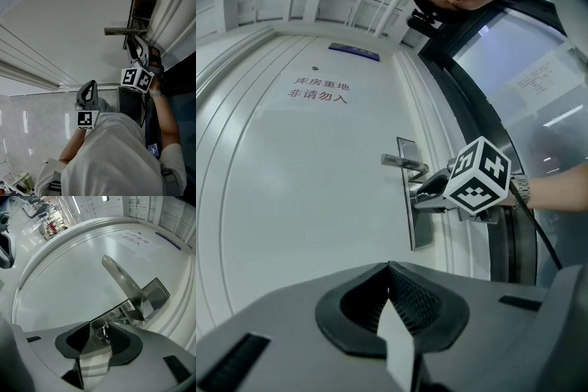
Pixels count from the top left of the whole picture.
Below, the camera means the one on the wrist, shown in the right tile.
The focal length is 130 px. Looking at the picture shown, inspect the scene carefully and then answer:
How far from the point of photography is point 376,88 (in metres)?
0.415

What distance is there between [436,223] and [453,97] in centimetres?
77.1

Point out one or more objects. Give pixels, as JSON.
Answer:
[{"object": "small sign", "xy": [316, 88]}]

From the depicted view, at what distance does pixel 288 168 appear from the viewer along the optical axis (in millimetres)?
219

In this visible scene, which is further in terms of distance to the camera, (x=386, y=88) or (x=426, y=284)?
(x=386, y=88)

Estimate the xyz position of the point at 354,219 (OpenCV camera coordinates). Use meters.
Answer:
(-0.080, 0.051, 0.259)

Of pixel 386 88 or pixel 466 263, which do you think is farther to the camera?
pixel 386 88

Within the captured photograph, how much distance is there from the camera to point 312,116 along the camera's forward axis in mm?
271

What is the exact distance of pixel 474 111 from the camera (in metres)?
0.586

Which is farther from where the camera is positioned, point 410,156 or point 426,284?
point 410,156

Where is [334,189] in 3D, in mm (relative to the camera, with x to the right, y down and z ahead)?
(-123, -14, 256)

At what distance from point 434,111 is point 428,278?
1.888ft

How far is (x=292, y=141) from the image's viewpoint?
0.769 feet

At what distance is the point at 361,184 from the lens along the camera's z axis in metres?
0.287

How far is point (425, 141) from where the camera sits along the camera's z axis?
1.297 feet

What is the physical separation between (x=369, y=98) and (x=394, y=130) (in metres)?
0.156

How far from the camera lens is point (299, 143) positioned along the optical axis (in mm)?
242

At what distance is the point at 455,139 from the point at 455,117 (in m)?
0.238
